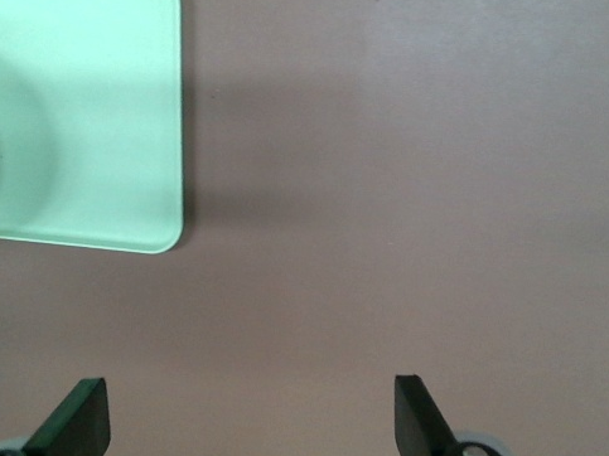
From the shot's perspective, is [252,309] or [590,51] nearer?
[590,51]

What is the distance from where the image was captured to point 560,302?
0.470 meters

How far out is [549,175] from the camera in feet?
1.414

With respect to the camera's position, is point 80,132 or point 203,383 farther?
point 203,383

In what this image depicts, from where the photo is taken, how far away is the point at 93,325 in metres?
0.533

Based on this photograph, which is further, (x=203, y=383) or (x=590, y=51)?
(x=203, y=383)

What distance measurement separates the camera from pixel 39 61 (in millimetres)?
433

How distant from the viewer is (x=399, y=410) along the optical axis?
0.485 ft

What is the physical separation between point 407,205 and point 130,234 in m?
0.273

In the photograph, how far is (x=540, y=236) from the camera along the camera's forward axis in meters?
0.450

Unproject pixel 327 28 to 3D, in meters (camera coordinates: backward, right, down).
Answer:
(-0.406, 0.019, -0.169)

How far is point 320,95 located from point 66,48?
0.236m

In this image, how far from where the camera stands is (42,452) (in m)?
0.113

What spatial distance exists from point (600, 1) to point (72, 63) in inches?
17.66

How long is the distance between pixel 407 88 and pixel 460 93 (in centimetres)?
4.5

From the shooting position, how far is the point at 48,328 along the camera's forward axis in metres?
0.541

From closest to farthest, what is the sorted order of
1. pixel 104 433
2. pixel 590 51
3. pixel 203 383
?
1. pixel 104 433
2. pixel 590 51
3. pixel 203 383

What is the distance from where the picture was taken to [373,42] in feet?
1.333

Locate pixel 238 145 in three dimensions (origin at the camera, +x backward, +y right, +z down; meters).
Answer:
(-0.448, -0.061, -0.077)

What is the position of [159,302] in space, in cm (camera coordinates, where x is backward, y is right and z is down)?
(-51.4, -15.4, 7.9)

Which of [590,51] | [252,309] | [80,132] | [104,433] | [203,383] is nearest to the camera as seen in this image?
[104,433]

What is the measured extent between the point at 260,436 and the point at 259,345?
12.0cm

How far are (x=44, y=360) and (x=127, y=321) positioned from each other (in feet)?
0.409
